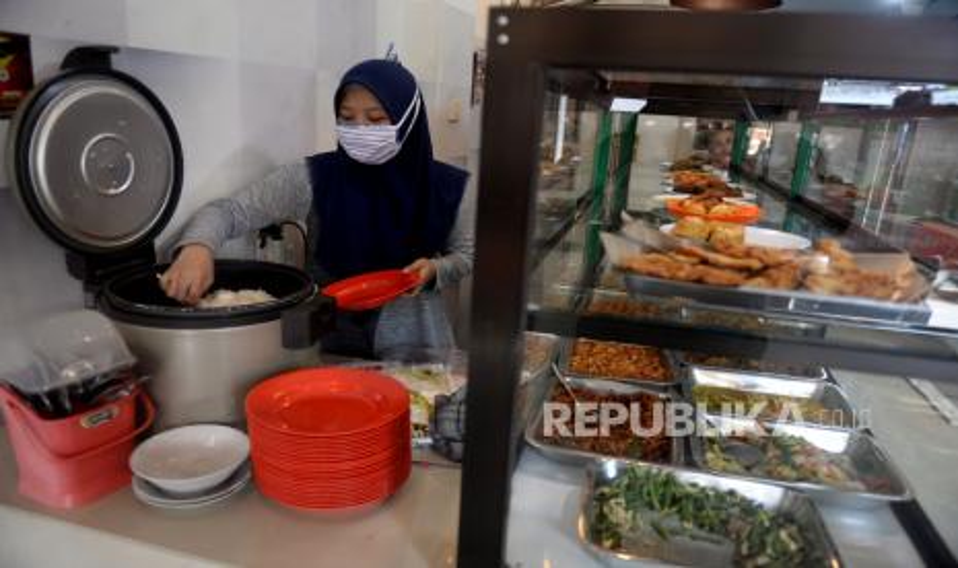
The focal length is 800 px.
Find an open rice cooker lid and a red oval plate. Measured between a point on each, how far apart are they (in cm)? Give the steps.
Open rice cooker lid: pixel (95, 161), depth ≈ 134.0 cm
Red oval plate: pixel (326, 402), depth ≈ 122.8 cm
Gap in the image plane ≈ 55.9 cm
Depth gap = 134.0 − 122.8 = 11.2 cm
Straight-line distance = √(gap in the image plane² + depth gap²) = √(55.9² + 11.2²) = 57.0 cm
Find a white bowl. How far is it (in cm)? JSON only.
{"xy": [190, 457], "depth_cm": 119.2}
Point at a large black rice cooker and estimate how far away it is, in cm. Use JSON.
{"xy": [112, 233], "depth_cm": 138.4}
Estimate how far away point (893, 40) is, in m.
0.787
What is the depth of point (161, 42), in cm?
157.5
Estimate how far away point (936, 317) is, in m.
0.924
